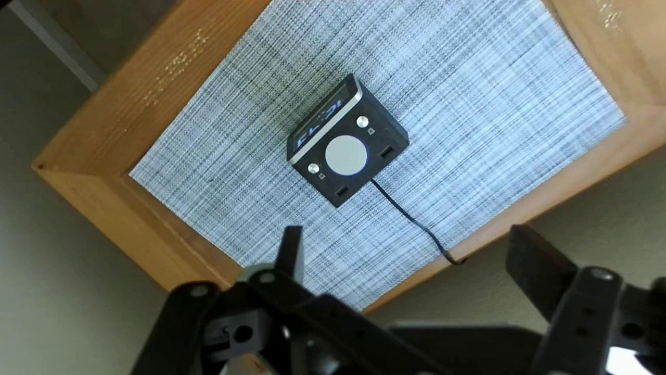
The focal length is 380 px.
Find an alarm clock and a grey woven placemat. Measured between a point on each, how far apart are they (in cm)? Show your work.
Alarm clock: pixel (333, 157), depth ≈ 35.6 cm
Grey woven placemat: pixel (223, 146), depth ≈ 43.0 cm
Difference across the image ≈ 12.5 cm
Depth difference = 43.0 − 35.6 = 7.4 cm
Total distance = √(difference across the image² + depth difference²) = √(12.5² + 7.4²) = 14.5 cm
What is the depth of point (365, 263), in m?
0.481
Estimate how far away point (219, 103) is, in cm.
41.0
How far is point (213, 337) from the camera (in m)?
0.105
